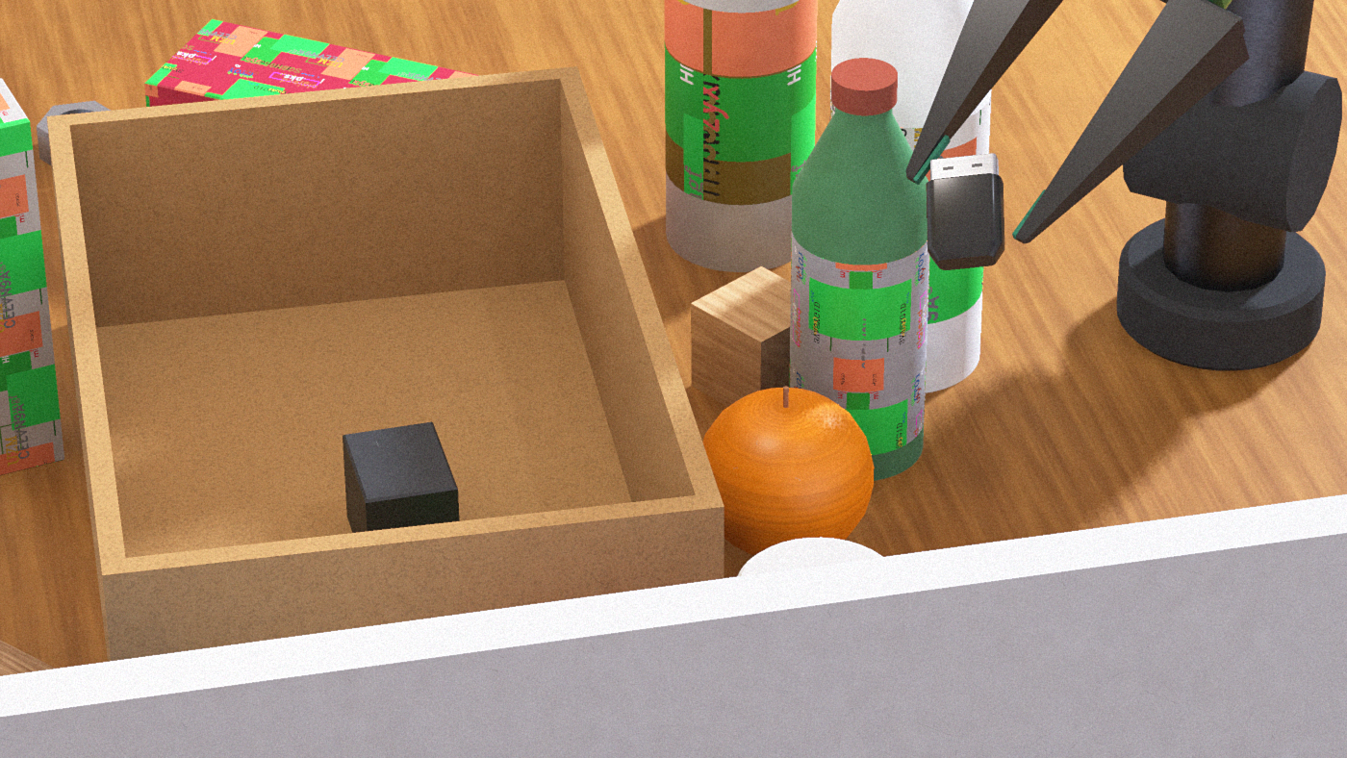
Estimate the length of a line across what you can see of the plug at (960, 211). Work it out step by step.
Actual size ≈ 3.1 cm
Opposite edges: (927, 213), (1004, 210)
Size in the image = √((1004 − 927)² + (213 − 210)²) = 77 px
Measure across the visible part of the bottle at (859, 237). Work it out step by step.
Actual size ≈ 17.7 cm
Opposite edges: (857, 424), (862, 58)
Size in the image = √((862 − 857)² + (424 − 58)²) = 366 px
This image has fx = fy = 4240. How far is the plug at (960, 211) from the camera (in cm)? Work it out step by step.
Distance = focal length × actual size ÷ size in the image = 4240 × 3.1 ÷ 77 = 170.7 cm
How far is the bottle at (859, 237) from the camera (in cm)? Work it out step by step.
Distance = focal length × actual size ÷ size in the image = 4240 × 17.7 ÷ 366 = 205.0 cm
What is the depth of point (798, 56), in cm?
210.1
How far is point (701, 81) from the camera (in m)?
2.101
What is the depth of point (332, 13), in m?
2.384
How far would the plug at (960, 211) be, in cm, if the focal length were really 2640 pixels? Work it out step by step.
Distance = focal length × actual size ÷ size in the image = 2640 × 3.1 ÷ 77 = 106.3 cm
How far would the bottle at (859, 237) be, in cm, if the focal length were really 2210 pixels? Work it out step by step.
Distance = focal length × actual size ÷ size in the image = 2210 × 17.7 ÷ 366 = 106.9 cm
